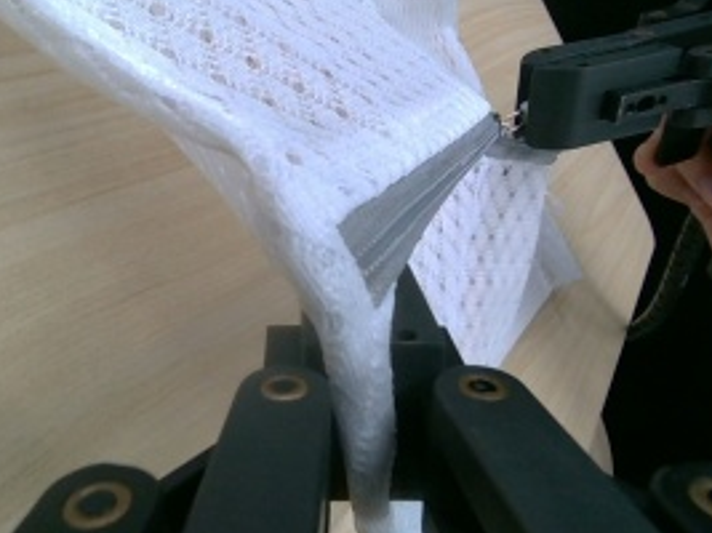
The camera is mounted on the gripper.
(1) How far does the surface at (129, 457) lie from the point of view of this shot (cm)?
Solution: Roughly 12.0 cm.
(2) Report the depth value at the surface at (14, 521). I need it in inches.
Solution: Roughly 3.9 in.
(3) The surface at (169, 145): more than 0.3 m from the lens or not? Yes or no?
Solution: No.
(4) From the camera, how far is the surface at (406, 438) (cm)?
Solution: Roughly 8.4 cm.
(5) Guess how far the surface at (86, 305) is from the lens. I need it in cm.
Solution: Roughly 12.2 cm.
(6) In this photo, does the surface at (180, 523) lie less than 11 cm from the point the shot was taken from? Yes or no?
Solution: Yes.
